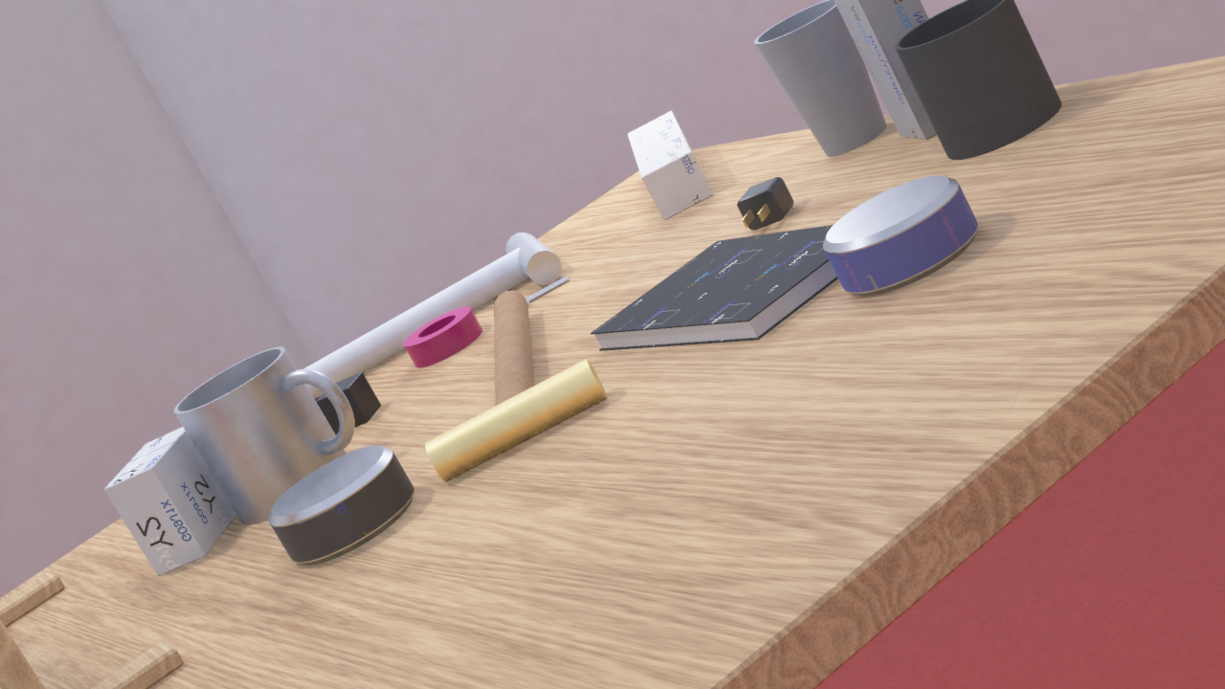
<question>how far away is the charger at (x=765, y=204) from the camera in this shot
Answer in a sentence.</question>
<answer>The charger at (x=765, y=204) sits 1.46 metres from the camera.</answer>
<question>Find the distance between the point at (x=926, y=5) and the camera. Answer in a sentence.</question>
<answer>The distance from the camera to the point at (x=926, y=5) is 4.65 metres.</answer>
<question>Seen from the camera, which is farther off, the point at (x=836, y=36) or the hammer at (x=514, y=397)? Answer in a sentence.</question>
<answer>Out of the point at (x=836, y=36) and the hammer at (x=514, y=397), the one further from the camera is the point at (x=836, y=36).</answer>
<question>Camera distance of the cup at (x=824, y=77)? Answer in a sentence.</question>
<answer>Measured from the camera, the cup at (x=824, y=77) is 1.52 metres away.</answer>
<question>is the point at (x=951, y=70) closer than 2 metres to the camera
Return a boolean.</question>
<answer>True</answer>
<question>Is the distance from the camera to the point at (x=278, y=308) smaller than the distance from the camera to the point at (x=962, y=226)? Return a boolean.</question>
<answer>False</answer>
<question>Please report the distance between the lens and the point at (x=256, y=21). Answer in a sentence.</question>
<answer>The point at (x=256, y=21) has a depth from the camera of 5.18 metres.</answer>
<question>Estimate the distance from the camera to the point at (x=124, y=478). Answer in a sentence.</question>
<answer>Looking through the camera, the point at (x=124, y=478) is about 1.40 metres away.</answer>
